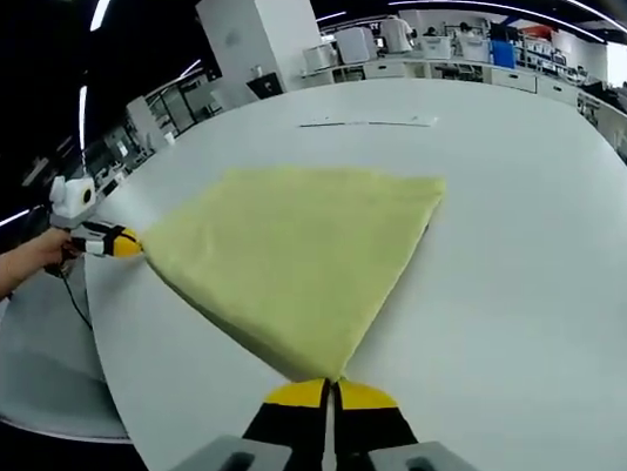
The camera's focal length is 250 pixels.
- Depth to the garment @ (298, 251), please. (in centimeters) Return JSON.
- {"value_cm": 20.4}
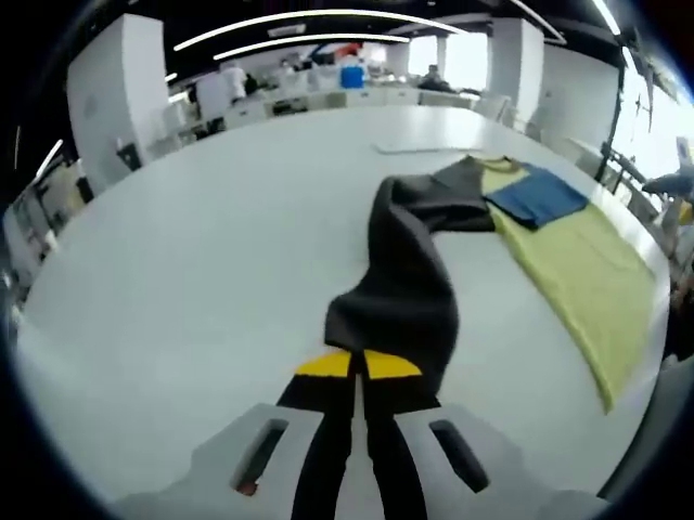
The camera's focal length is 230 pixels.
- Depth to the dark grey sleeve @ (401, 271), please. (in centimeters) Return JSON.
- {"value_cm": 15.3}
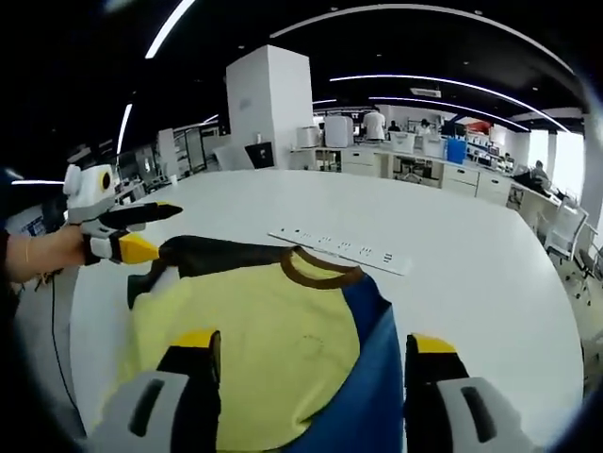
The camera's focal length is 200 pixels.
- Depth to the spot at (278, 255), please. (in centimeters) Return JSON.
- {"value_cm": 35.6}
